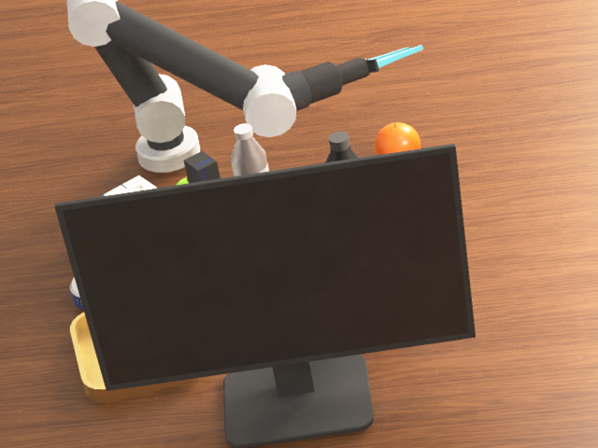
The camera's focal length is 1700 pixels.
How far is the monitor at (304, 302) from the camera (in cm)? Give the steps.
Real size ≈ 54.8 cm
Endpoints: (90, 334), (469, 278)
Apparent size = √((469 - 90)² + (334 - 278)²) = 383 px
Depth = focal length · real size / apparent size = 1700 · 54.8 / 383 = 243.2 cm
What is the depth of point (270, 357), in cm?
249.0
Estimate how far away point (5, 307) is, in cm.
283.9
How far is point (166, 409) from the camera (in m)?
2.578
